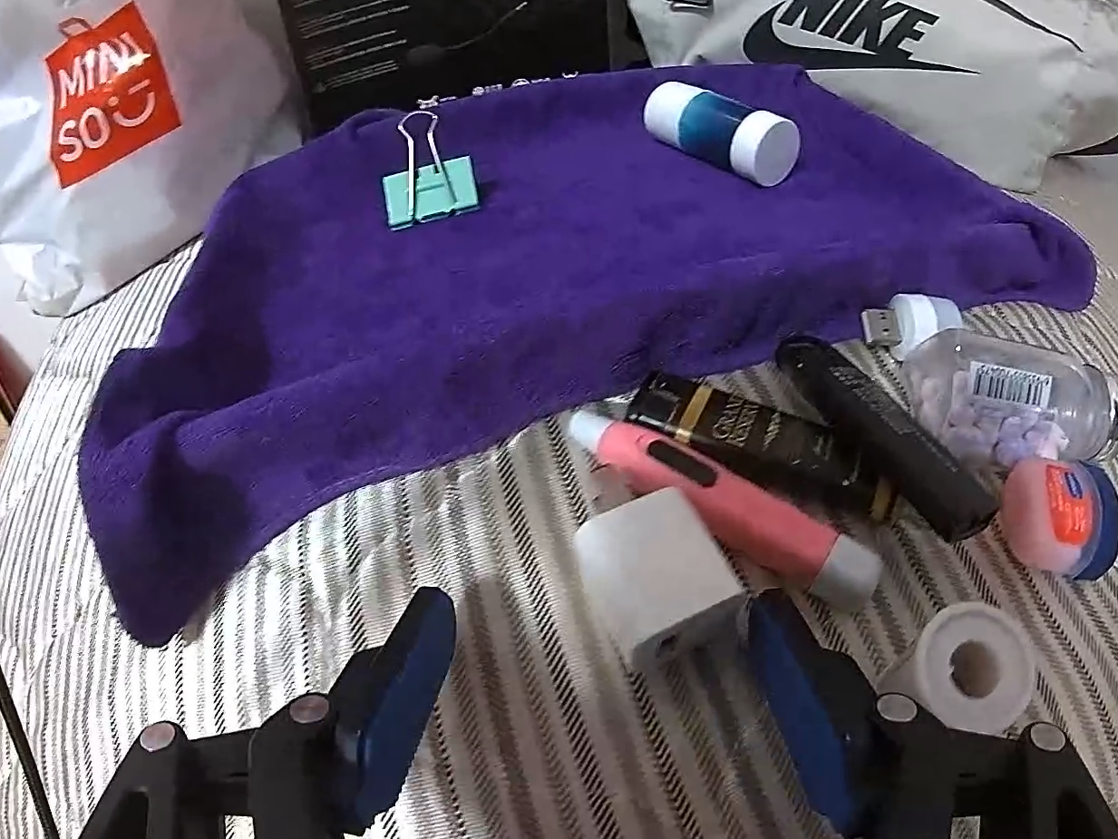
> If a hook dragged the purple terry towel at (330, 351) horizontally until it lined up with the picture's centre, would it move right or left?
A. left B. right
B
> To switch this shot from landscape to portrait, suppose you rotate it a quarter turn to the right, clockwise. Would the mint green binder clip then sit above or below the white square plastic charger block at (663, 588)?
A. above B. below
A
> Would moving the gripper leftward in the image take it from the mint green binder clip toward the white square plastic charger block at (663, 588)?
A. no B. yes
A
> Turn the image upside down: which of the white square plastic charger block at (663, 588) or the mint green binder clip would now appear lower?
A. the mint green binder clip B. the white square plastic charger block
A
